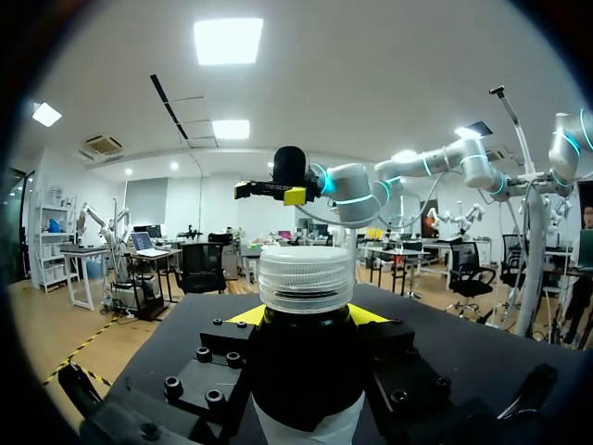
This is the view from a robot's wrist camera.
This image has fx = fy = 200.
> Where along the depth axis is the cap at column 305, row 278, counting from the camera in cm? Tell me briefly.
About 8 cm.
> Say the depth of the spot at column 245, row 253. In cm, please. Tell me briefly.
Looks like 168 cm.
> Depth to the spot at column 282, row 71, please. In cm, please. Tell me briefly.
The spot at column 282, row 71 sits about 140 cm away.
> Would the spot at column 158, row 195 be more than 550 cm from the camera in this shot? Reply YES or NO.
NO
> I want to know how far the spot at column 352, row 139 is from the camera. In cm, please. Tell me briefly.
About 292 cm.
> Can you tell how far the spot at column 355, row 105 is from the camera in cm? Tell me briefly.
Roughly 197 cm.
